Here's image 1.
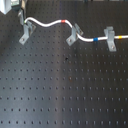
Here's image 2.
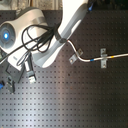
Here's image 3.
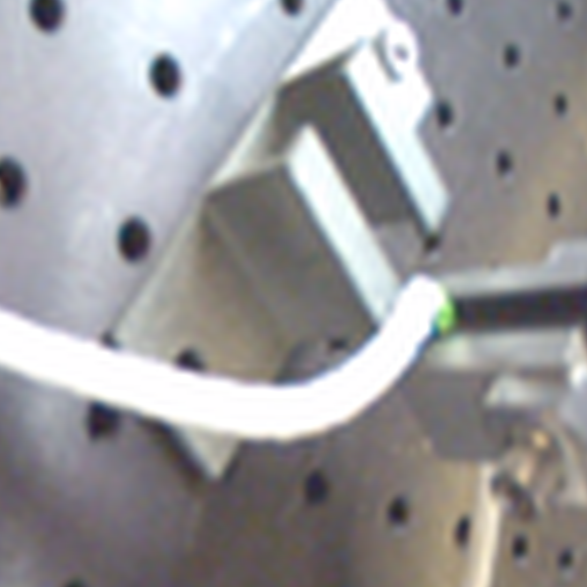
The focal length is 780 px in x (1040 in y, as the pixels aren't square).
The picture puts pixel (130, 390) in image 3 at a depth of 11.0 centimetres.
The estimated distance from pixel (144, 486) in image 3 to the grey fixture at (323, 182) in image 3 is 4.9 centimetres.
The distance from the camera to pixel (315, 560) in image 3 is 15.4 centimetres.
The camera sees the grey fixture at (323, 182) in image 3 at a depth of 12.1 centimetres.
